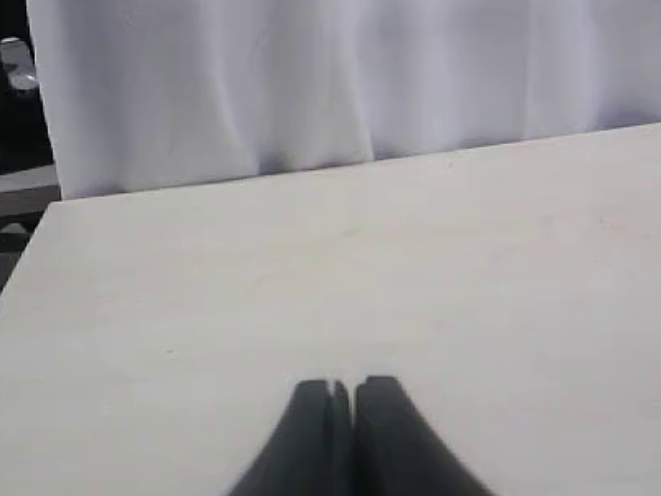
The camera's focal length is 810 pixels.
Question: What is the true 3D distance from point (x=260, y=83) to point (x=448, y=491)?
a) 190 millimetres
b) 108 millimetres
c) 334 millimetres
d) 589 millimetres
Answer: d

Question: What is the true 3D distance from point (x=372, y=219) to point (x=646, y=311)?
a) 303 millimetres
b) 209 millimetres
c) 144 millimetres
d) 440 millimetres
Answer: b

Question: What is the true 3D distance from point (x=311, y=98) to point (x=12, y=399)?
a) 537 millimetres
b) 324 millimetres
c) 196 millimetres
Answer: b

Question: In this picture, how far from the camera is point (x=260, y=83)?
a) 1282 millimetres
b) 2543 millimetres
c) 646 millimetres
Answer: c

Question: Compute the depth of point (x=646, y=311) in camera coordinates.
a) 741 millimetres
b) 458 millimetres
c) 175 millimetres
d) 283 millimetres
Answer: b

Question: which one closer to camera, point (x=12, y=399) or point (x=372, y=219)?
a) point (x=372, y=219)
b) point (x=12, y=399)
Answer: b

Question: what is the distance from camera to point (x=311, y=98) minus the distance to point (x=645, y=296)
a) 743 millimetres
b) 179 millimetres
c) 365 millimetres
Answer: b

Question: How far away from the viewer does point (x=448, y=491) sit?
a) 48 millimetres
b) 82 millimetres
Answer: b

